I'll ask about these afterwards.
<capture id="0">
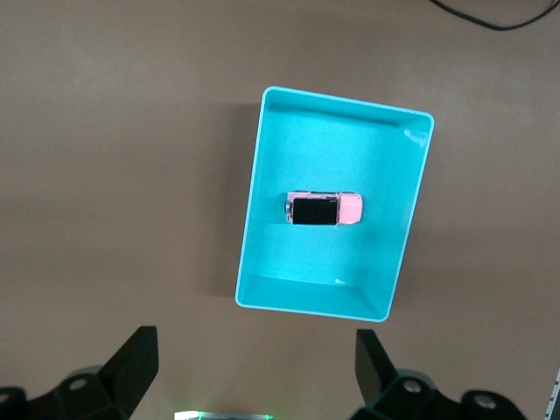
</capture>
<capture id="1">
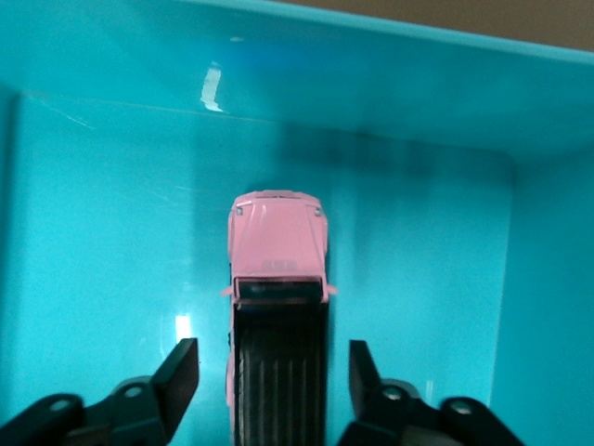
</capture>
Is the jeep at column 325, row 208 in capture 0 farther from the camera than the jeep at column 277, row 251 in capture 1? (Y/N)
Y
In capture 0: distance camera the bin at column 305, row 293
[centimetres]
roughly 56.5 cm
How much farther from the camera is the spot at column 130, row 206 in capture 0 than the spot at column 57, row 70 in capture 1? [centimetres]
39.5 cm
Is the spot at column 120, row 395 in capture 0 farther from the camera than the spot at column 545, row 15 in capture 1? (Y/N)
N
